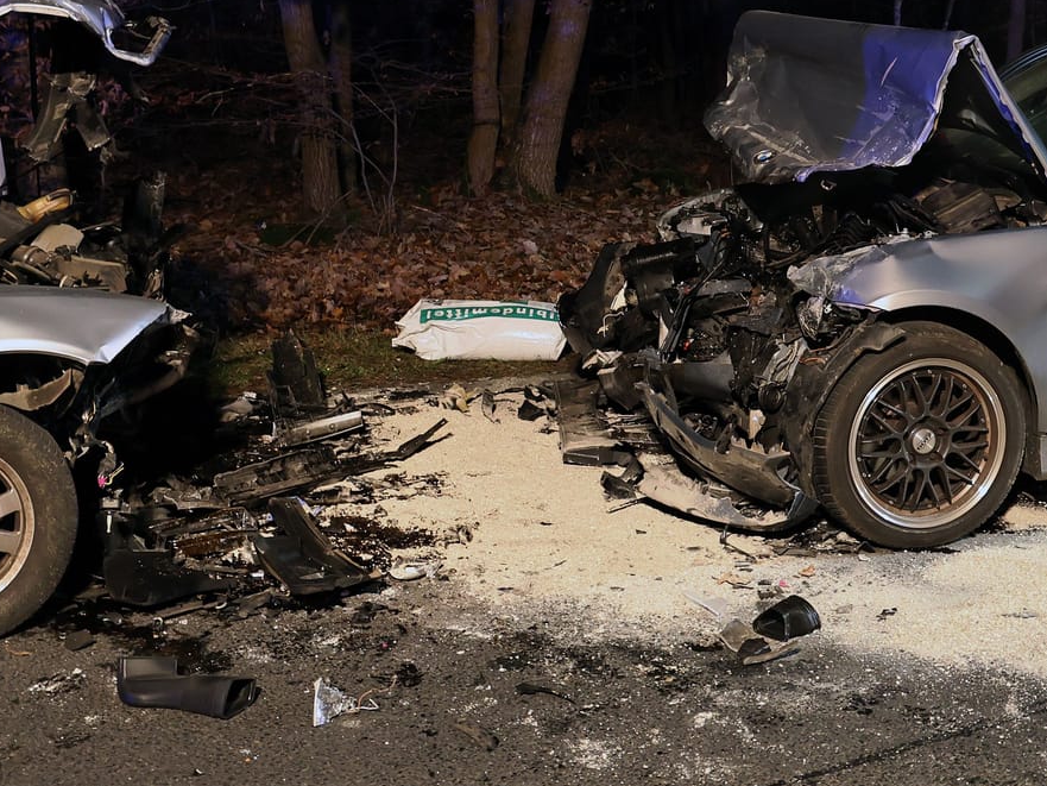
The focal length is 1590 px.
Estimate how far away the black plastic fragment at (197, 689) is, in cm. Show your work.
Opposite edges: (116, 674), (258, 695)
True size ≈ 39.2 cm
Apparent size = √((258 - 116)² + (695 - 674)²) = 144 px
Depth = focal length · true size / apparent size = 1590 · 39.2 / 144 = 432.8 cm
